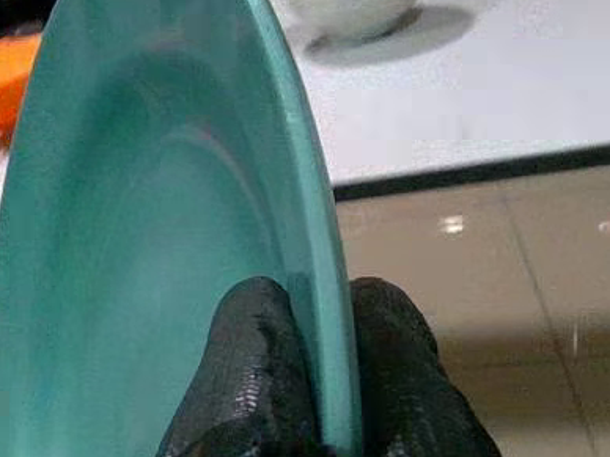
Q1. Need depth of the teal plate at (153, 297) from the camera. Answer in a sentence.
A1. The camera is separated from the teal plate at (153, 297) by 158 mm.

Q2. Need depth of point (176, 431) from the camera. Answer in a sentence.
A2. The camera is separated from point (176, 431) by 61 mm.

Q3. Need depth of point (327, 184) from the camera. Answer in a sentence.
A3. The camera is separated from point (327, 184) by 71 mm.

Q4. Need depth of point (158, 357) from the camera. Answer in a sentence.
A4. The camera is separated from point (158, 357) by 155 mm.

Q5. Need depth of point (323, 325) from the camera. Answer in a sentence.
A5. The camera is separated from point (323, 325) by 65 mm.

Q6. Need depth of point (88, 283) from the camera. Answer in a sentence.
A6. The camera is separated from point (88, 283) by 191 mm.

